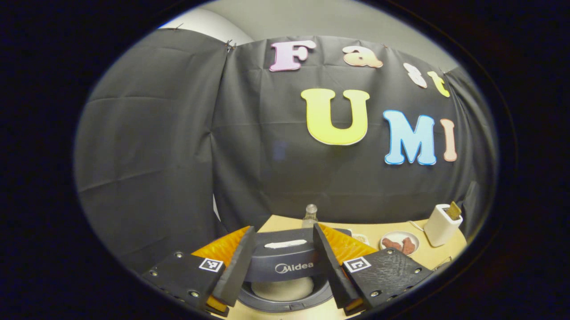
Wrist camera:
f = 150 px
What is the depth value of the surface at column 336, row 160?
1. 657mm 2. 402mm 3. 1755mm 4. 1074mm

1

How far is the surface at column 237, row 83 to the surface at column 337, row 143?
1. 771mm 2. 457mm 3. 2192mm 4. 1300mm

1

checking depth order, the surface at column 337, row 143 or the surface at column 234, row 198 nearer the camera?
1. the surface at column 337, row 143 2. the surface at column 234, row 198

1

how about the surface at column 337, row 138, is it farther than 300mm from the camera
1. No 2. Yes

2

